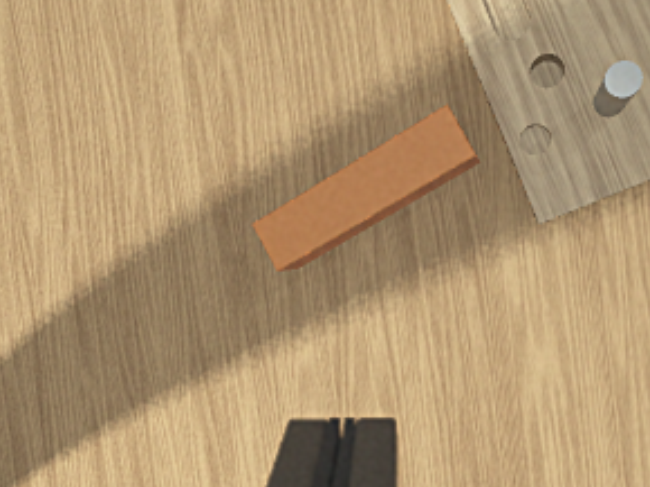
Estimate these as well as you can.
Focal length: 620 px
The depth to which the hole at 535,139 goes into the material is 0.005 m.
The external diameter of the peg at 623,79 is 0.015 m.
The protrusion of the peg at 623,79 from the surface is 0.044 m.
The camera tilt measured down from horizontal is 72°.
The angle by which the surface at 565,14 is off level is 0°.
